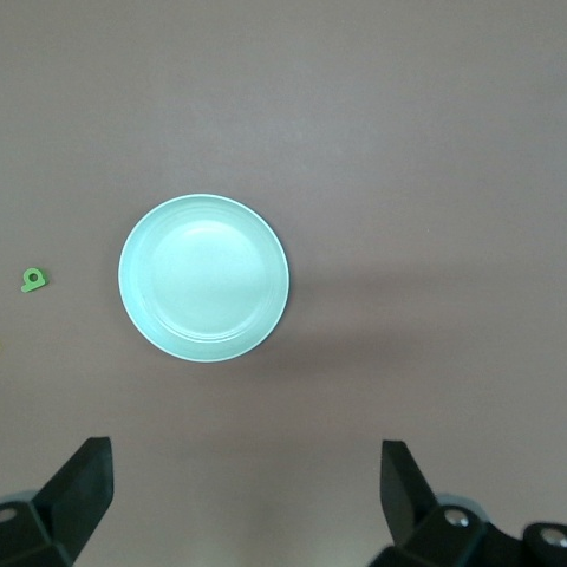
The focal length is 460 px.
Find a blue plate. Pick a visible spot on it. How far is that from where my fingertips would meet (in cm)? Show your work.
Where the fingertips would meet: pixel (251, 451), depth ≈ 16.4 cm
Blue plate: pixel (203, 271), depth ≈ 55.2 cm
Ahead = object depth - fingertip depth = 55.2 - 16.4 = 38.8 cm
Right of the fingertips ≈ -8.3 cm
Down from the fingertips ≈ -7.7 cm
Distance = √(ahead² + right² + down²) = √(38.8² + (-8.3)² + (-7.7)²) = 40.4 cm
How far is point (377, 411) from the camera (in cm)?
58.2
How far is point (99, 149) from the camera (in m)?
0.53
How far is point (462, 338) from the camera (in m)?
0.56
